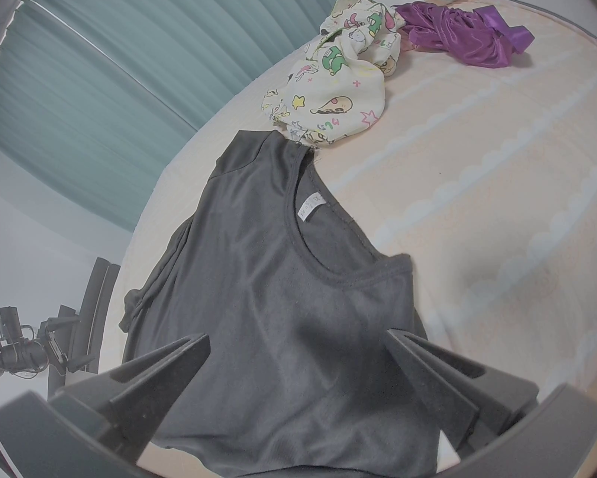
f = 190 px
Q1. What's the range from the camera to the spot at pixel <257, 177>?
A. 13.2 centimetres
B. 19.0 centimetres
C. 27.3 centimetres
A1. C

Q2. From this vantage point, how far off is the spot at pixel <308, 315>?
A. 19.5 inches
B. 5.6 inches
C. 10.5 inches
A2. B

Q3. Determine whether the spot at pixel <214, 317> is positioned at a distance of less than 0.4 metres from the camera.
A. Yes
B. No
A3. A

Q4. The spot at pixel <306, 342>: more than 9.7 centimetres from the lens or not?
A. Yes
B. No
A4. A

